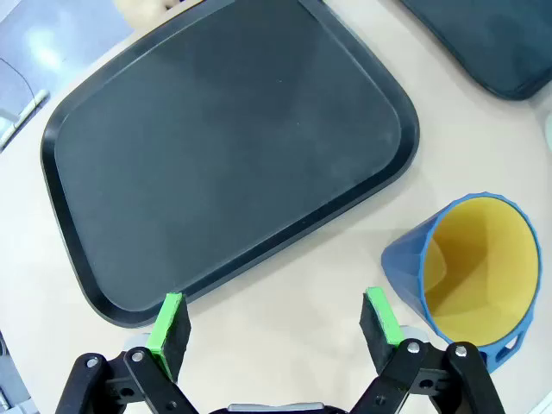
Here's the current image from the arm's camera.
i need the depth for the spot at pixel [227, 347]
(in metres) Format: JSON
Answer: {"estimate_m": 0.25}
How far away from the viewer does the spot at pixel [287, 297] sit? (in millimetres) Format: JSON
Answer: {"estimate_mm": 248}
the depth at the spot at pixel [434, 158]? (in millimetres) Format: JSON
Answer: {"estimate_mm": 248}
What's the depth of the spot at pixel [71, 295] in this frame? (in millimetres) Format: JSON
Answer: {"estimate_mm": 269}
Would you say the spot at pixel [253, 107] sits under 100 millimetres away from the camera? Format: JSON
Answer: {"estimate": false}
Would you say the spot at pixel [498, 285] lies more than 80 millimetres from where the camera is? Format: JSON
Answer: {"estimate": true}
